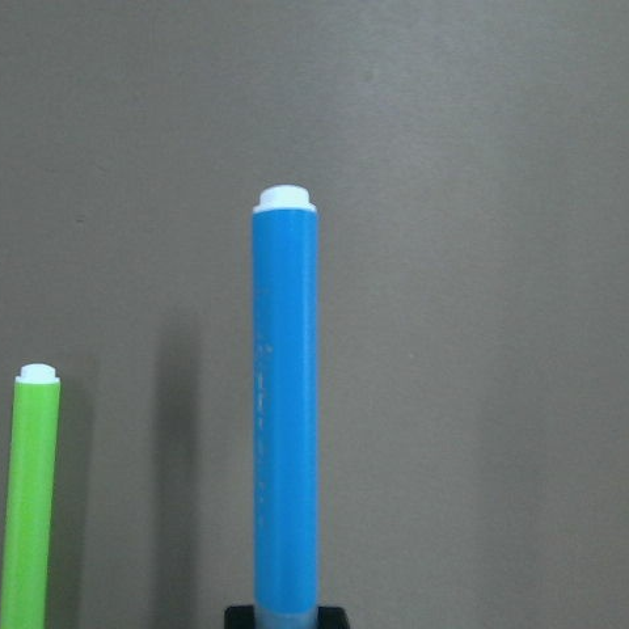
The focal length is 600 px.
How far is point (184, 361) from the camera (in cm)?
22.6
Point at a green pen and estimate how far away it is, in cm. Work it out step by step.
Pixel: (26, 523)
Edges: (8, 495), (52, 498)
Apparent size = √((52 - 8)² + (498 - 495)²) = 44 px
Real size ≈ 1.5 cm
Depth = focal length × real size / apparent size = 600 × 1.5 / 44 = 20.5 cm
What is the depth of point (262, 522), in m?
0.140
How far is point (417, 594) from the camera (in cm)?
22.7
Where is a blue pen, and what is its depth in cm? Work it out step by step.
Pixel: (286, 215)
Edges: (254, 406), (315, 406)
Apparent size = 315 - 254 = 61 px
Real size ≈ 1.4 cm
Depth = focal length × real size / apparent size = 600 × 1.4 / 61 = 13.8 cm
